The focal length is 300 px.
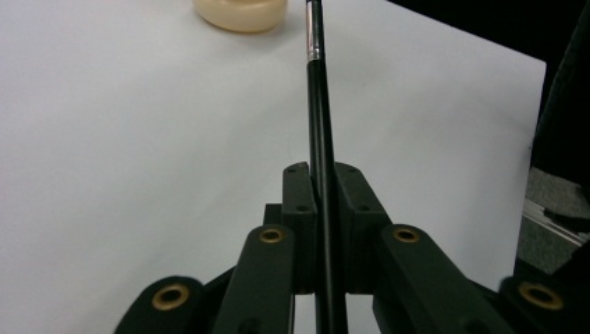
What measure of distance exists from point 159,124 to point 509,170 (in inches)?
11.21

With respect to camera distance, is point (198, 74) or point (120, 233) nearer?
point (120, 233)

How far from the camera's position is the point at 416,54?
360 mm

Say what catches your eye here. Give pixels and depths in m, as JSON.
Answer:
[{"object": "brush", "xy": [317, 105], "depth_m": 0.097}]

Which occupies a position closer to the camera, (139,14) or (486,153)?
(486,153)

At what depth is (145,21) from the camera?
0.988ft

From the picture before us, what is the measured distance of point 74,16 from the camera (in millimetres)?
286

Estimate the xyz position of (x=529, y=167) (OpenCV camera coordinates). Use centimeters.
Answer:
(20.7, 0.0, 26.4)

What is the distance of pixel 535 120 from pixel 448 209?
188 millimetres

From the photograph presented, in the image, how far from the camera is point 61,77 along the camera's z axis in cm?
23.0

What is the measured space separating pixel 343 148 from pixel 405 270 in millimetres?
187

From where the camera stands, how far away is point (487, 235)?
20.6 cm

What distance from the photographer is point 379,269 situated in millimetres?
66

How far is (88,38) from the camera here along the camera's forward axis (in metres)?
0.27

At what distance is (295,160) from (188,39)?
0.18m

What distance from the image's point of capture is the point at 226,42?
0.30 meters

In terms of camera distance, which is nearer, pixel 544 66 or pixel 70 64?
pixel 70 64

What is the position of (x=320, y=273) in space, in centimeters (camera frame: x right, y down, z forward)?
(0.6, 2.6, 7.3)
